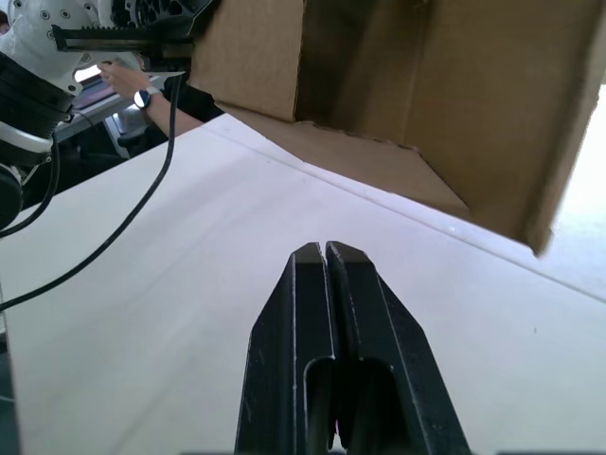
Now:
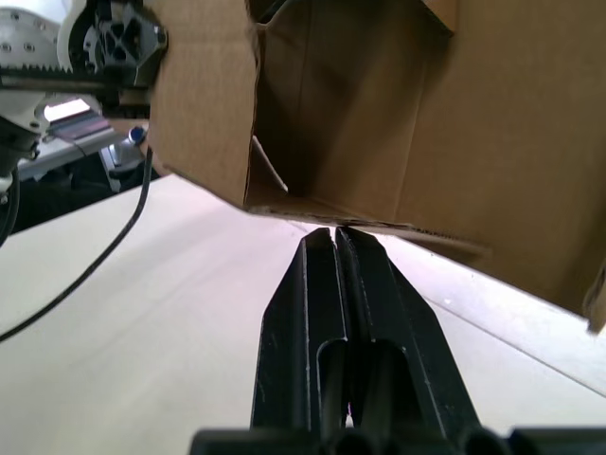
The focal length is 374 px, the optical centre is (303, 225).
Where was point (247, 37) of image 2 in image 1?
out of view
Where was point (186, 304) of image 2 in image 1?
[215, 247]
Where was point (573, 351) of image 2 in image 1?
[566, 262]
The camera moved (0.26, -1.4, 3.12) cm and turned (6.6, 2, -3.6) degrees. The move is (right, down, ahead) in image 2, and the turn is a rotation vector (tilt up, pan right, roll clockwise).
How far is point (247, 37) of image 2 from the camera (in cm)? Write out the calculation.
Same point in image 1: out of view, so can't triangulate
Depth by eye ≈ 7.8 cm
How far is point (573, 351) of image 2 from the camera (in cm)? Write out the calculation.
Same point in image 1: (566, 262)
Lens distortion: small
Without the rotation = (566, 262) rotated by (-6.6, -2, 3.6) degrees = (548, 321)
Disparity in y = 321 - 351 = -30 px
Pixels from centre = 321 - 225 = 96 px
Depth = (focal length * move down - pixels from centre * move ahead) / disparity = (374 * (-1.4) - 96 * 3.12) / (-30) = (-523.6 - 299.52) / (-30) = -823.12 / (-30) = 27.4 cm
